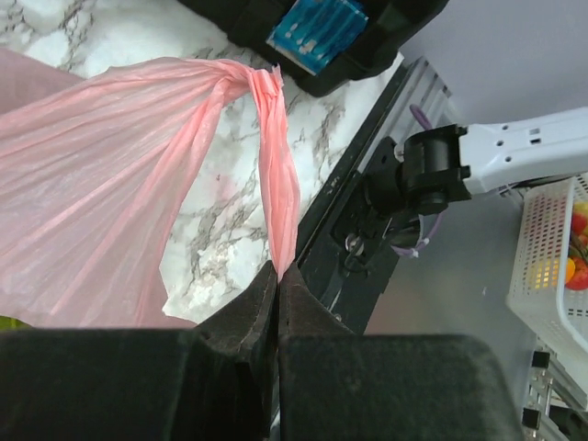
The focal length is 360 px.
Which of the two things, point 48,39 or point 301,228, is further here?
point 301,228

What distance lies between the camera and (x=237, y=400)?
55 millimetres

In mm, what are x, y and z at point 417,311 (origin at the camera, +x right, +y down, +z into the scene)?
(175, 125, 517)

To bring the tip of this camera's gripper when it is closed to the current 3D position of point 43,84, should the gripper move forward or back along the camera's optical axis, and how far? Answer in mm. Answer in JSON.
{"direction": "forward", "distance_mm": 149}

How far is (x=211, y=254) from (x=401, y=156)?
0.33 meters

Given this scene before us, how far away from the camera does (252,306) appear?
0.10m

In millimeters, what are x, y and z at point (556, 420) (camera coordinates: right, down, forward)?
(482, 362, 660)

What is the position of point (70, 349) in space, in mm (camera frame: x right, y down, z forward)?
(-20, 11, 32)

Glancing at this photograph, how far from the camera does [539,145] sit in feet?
1.08

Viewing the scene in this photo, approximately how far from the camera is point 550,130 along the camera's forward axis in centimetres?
32.8

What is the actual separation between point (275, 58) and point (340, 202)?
196mm

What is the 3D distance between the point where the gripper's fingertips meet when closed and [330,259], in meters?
0.31

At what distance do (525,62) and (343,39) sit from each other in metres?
0.39

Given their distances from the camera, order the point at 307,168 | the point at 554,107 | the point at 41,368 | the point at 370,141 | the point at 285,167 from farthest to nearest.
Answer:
the point at 554,107 > the point at 370,141 > the point at 307,168 > the point at 285,167 > the point at 41,368

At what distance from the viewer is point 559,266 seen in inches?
22.73

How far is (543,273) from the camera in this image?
0.61 meters

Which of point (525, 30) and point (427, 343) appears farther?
point (525, 30)

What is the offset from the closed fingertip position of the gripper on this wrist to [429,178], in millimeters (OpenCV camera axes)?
(150, -69, 239)

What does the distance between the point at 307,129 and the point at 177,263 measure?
240 mm

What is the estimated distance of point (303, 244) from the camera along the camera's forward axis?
1.432 feet

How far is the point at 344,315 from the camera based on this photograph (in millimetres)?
443

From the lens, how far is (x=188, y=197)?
0.36 metres

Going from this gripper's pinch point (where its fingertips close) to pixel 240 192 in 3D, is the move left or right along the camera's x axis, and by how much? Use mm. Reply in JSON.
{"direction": "left", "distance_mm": 56}

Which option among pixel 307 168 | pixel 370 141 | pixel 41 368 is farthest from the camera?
pixel 370 141

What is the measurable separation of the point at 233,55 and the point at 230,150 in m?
0.12

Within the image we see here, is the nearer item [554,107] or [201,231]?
[201,231]

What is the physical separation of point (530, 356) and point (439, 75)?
0.55 metres
